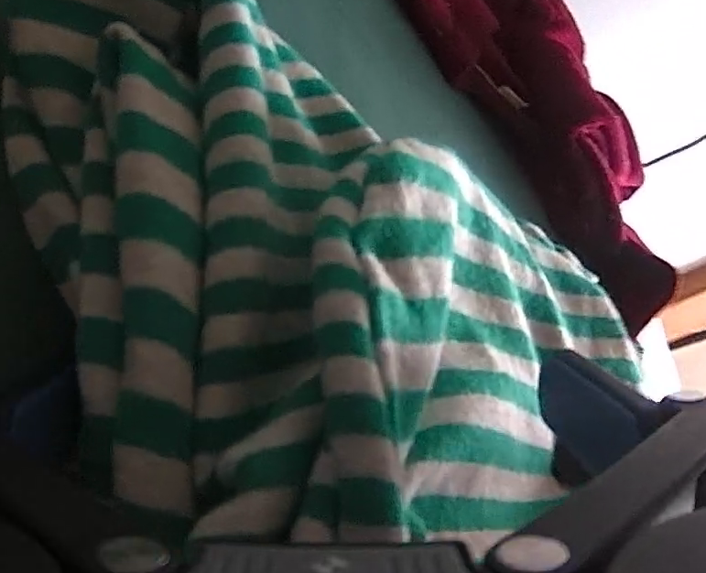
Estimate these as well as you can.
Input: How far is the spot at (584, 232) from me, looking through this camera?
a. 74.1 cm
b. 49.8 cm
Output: b.
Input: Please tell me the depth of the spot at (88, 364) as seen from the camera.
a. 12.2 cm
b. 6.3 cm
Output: a.
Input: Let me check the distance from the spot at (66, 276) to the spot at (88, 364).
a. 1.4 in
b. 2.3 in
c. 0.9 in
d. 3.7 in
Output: a.
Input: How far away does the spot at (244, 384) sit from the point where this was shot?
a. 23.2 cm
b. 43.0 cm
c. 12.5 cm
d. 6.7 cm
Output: c.
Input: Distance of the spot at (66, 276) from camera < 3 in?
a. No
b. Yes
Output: a.
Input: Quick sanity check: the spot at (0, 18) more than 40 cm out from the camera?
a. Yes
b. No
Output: b.
